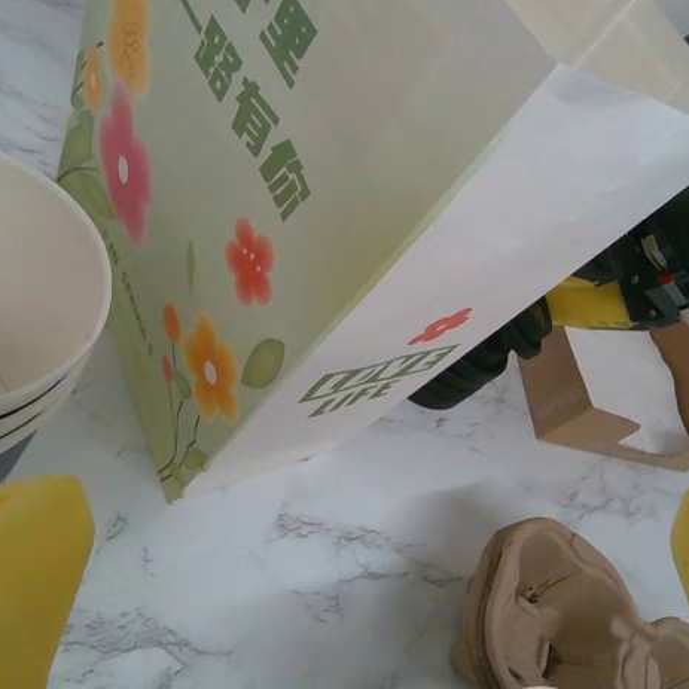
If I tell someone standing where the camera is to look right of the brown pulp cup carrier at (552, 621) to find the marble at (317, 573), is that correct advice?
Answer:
no
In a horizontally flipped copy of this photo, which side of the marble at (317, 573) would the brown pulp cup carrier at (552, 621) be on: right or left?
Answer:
left
